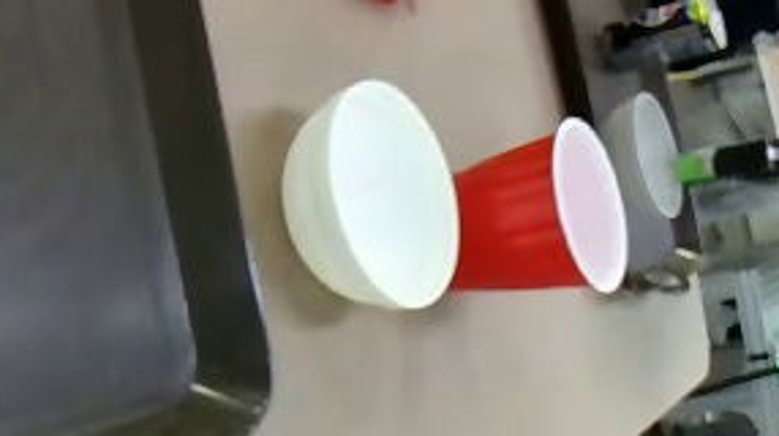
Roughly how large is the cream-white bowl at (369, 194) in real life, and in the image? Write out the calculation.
Physical size ≈ 10.7 cm
Edges: (341, 90), (396, 309)
Size in pixels = sqrt((396 - 341)^2 + (309 - 90)^2) = 226 px
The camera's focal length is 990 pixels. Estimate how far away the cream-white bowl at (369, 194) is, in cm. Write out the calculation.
Distance from the camera = focal length * physical size / size in pixels = 990 * 10.7 / 226 = 46.9 cm
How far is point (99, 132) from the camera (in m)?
0.399
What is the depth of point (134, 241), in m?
0.409
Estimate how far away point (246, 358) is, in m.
0.424
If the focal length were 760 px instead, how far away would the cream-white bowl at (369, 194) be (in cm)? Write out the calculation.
Distance from the camera = focal length * physical size / size in pixels = 760 * 10.7 / 226 = 36.0 cm
